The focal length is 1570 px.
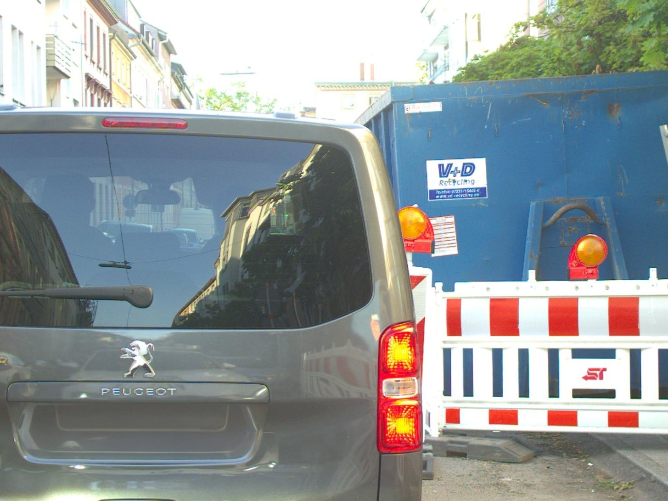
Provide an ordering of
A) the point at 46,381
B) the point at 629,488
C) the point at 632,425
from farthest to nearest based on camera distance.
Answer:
the point at 632,425, the point at 629,488, the point at 46,381

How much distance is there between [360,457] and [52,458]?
93cm

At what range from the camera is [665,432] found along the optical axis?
995 centimetres

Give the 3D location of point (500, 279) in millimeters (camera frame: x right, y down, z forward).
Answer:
(1232, 216, 11646)

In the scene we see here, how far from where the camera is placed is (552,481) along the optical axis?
9.74m

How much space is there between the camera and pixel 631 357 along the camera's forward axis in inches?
465

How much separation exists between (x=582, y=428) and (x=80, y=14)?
4679 cm

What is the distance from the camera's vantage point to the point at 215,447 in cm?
474

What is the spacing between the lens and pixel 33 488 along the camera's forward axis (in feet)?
15.4

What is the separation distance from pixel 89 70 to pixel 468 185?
47506mm

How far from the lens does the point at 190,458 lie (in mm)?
4748

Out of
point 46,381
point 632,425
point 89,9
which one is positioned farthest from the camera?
point 89,9

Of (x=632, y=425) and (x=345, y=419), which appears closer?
(x=345, y=419)

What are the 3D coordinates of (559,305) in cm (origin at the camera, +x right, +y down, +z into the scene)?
(147, 36, 1024)

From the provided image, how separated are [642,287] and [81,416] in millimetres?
7656

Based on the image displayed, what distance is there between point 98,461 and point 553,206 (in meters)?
7.37

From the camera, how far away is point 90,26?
59.1m

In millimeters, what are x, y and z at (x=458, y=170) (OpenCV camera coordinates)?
(927, -596, 11706)

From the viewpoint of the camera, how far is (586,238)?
11.7 m

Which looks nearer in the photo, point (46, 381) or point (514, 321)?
point (46, 381)

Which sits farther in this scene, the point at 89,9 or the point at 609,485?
the point at 89,9

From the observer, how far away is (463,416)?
10.3 meters

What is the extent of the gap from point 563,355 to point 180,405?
7.56 m
